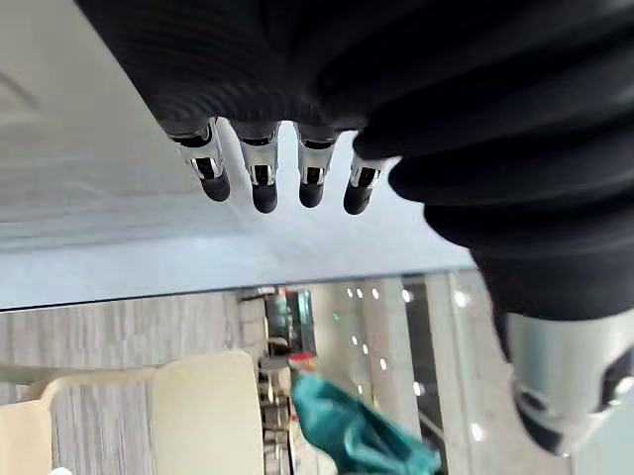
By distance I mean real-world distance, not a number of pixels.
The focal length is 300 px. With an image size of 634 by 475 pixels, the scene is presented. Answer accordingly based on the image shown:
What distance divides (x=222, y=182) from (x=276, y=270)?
41.6 cm

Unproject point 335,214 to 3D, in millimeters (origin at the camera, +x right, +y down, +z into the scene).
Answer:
(21, -60, 564)

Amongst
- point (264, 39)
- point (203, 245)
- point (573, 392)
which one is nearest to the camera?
point (264, 39)

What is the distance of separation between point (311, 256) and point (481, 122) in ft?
1.705

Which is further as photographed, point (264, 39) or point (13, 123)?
point (13, 123)

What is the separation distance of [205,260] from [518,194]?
1.823 feet

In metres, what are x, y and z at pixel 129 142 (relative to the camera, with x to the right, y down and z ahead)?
(-0.128, -0.068, 0.195)

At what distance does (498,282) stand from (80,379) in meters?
0.650

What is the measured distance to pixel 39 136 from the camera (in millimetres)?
168

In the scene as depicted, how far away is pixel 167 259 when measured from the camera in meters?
0.536

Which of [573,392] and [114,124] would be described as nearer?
[573,392]

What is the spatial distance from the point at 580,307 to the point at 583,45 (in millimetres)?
37

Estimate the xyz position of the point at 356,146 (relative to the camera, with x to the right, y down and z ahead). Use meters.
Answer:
(0.007, -0.020, 0.061)

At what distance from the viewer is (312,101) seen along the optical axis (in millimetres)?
57

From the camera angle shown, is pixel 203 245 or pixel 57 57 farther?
pixel 203 245

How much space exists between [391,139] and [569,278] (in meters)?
0.035

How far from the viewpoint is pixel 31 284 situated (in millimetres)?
514

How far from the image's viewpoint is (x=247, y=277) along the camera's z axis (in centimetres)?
54.8

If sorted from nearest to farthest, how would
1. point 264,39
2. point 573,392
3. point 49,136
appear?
point 264,39, point 573,392, point 49,136

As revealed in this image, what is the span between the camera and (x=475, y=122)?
41mm

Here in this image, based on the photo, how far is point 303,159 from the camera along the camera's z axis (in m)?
0.152

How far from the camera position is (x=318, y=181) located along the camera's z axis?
7.24 inches

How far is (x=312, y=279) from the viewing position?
1.829 ft
